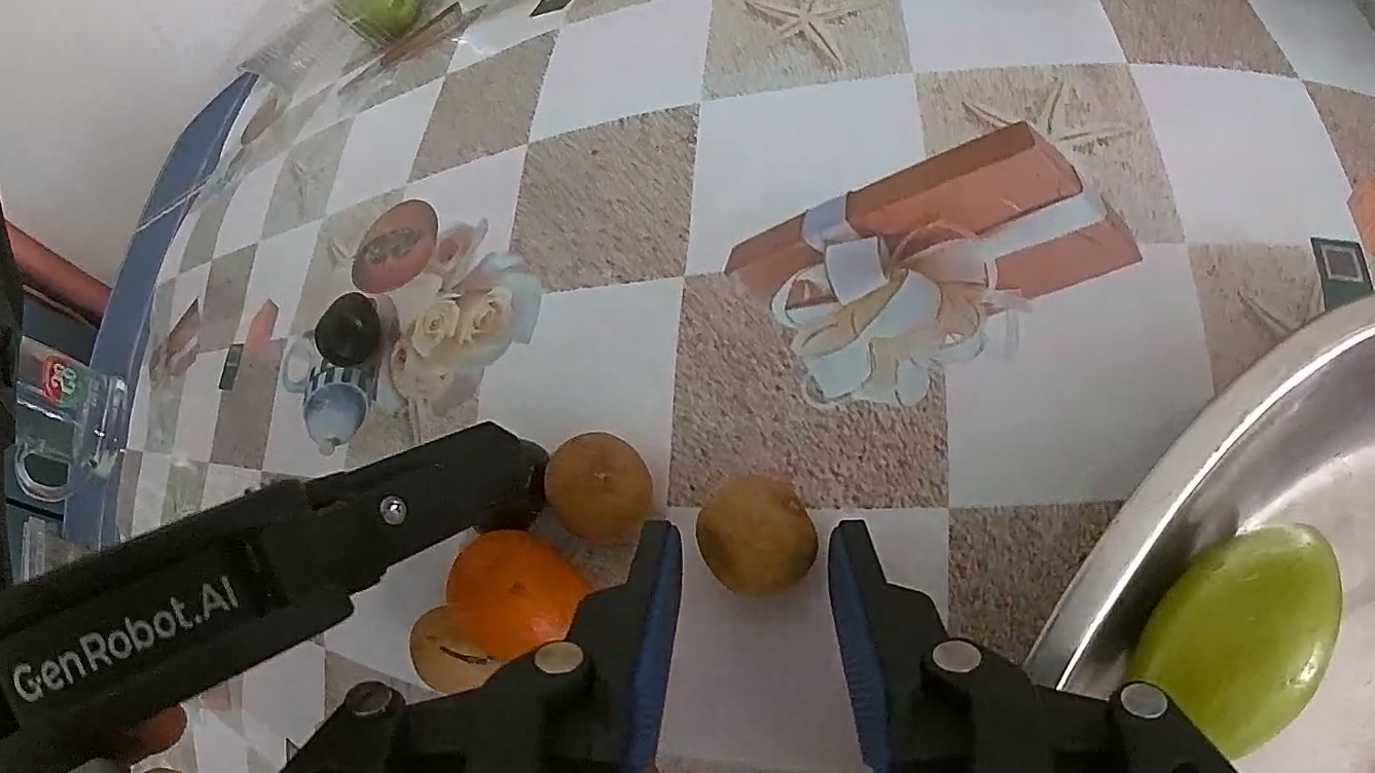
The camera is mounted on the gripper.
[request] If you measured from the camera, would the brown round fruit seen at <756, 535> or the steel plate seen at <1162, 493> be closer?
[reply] the steel plate
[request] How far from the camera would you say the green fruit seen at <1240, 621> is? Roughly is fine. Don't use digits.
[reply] eight centimetres
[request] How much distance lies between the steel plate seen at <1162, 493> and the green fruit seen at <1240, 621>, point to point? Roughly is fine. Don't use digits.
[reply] three centimetres
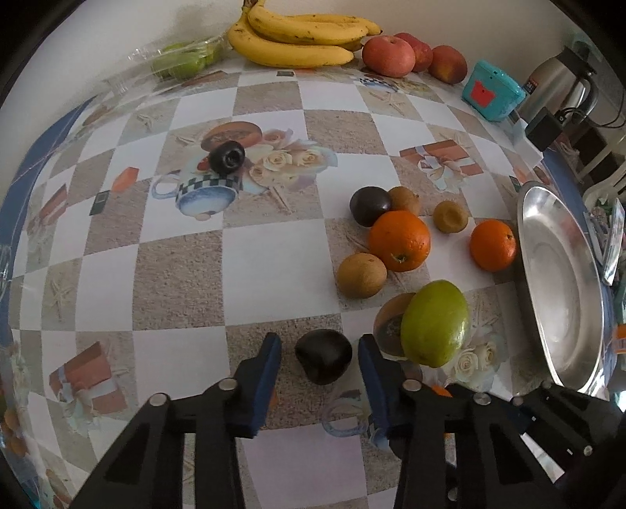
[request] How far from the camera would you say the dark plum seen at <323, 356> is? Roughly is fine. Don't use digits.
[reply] eleven centimetres
